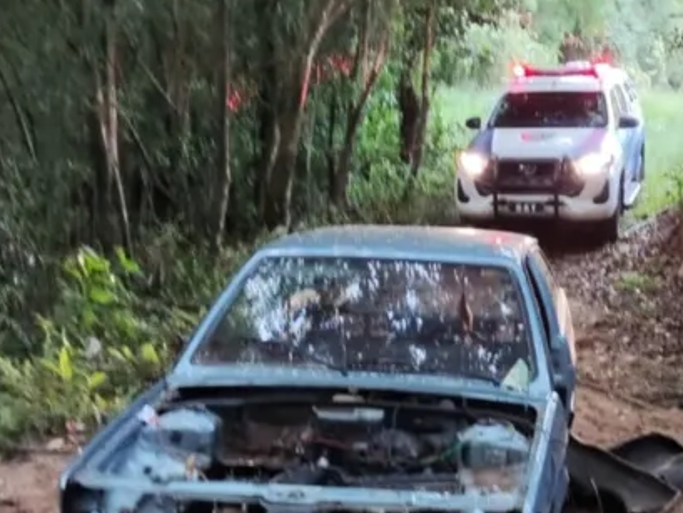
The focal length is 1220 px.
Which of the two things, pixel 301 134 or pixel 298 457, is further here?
pixel 301 134

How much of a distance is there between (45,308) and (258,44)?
166 inches

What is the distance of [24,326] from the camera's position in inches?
392

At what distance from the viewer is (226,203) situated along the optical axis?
13.0 m

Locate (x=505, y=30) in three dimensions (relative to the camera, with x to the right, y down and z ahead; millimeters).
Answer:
(3364, -4618, 25085)

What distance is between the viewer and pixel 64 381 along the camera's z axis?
8238 mm

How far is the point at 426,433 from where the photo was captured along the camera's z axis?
16.8 ft

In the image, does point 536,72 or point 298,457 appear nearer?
point 298,457

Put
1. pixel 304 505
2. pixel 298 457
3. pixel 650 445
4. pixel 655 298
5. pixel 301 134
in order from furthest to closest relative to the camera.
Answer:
1. pixel 301 134
2. pixel 655 298
3. pixel 650 445
4. pixel 298 457
5. pixel 304 505

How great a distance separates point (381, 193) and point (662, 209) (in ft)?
13.1

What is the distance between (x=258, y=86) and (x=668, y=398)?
6.56 m

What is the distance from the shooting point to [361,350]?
548 centimetres

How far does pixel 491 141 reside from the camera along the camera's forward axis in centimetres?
1428

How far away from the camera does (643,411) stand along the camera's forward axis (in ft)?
28.1

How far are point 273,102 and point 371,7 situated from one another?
217 cm

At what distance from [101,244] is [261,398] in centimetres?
682

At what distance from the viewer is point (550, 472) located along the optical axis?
453 cm

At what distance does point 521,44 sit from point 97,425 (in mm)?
21610

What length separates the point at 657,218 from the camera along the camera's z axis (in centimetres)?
1619

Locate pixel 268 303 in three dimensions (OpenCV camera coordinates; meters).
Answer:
(-0.34, 0.22, 5.73)

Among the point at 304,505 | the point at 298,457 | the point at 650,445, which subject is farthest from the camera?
the point at 650,445

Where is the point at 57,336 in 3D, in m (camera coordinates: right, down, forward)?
(-2.11, 0.61, 9.38)

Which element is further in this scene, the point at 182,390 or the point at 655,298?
the point at 655,298
